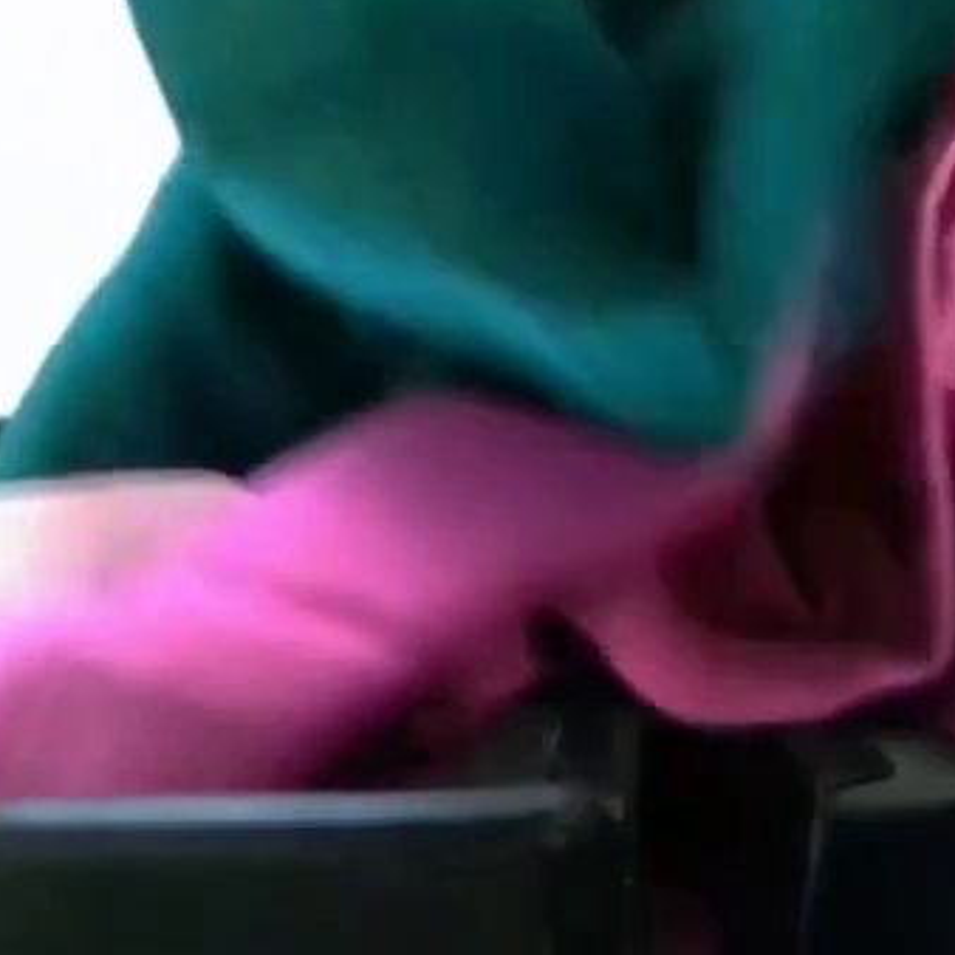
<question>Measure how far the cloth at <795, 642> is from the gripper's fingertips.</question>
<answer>~2.8 centimeters</answer>
